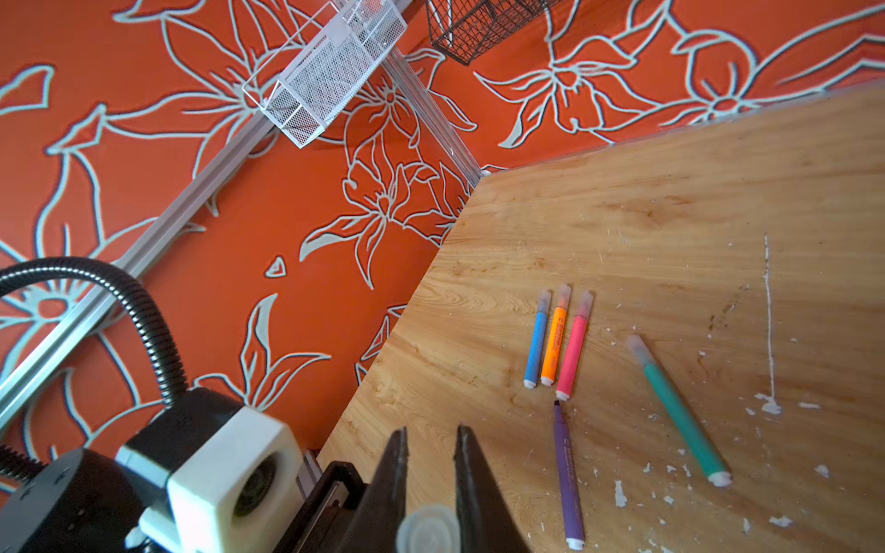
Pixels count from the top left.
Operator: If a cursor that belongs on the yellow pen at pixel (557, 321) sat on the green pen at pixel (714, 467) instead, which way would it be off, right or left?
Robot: right
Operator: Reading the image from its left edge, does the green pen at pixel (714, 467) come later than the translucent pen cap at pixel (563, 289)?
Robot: yes
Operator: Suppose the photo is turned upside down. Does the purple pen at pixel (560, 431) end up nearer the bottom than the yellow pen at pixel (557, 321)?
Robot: no
